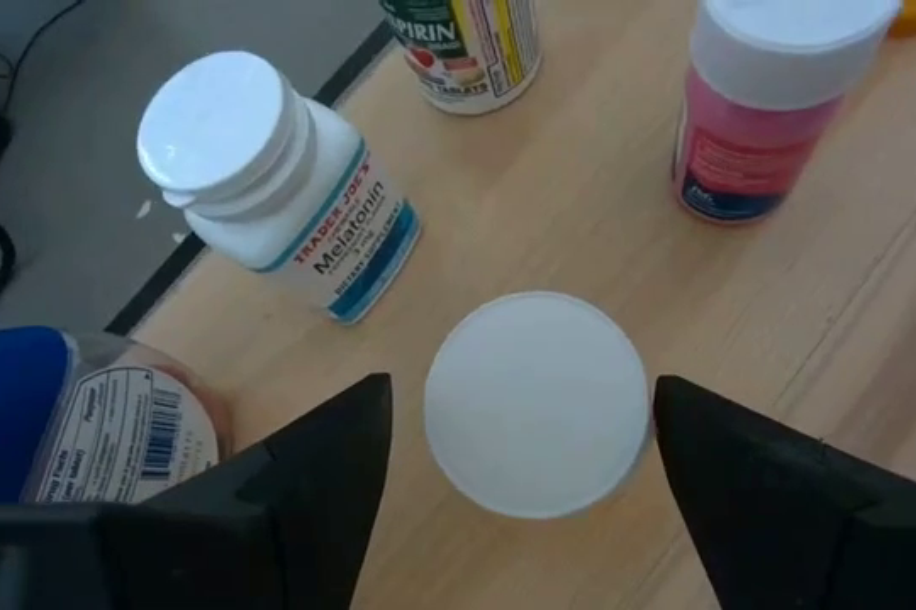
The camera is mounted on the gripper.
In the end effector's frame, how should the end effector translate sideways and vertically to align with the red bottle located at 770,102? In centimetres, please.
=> right by 5.3 cm / up by 5.7 cm
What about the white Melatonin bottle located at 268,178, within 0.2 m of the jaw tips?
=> yep
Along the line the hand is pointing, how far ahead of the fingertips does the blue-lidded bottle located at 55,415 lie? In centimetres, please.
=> 1.4 cm
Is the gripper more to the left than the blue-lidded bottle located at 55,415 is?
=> nope
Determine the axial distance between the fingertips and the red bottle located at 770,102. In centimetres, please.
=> 3.2 cm
